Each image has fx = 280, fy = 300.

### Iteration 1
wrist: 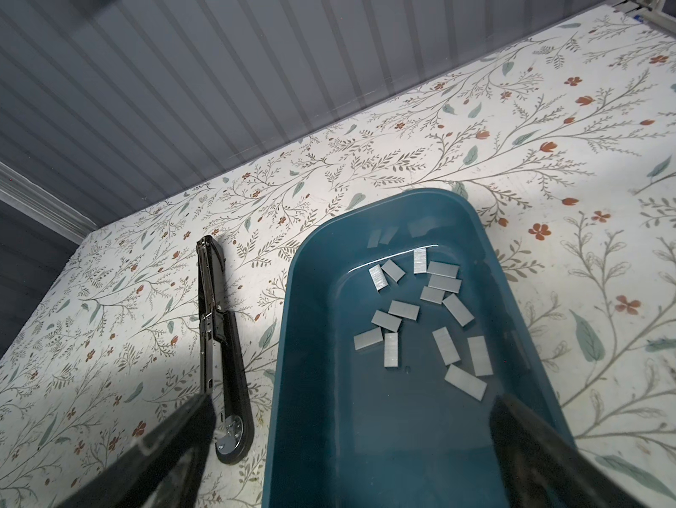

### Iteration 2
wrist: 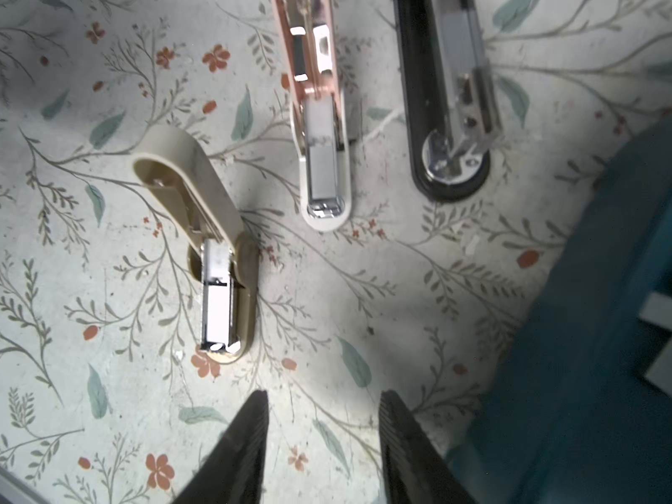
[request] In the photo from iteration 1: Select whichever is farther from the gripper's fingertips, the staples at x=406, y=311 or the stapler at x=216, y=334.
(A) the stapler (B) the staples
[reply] (A)
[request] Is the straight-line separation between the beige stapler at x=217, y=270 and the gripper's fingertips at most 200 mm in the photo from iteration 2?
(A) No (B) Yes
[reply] (B)
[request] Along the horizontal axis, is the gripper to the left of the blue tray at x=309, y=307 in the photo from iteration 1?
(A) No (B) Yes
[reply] (A)
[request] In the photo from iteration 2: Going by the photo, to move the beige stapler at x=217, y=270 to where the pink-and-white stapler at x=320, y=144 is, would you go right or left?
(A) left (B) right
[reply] (B)
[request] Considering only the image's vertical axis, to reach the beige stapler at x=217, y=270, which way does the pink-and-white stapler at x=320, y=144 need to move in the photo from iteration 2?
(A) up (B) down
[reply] (B)
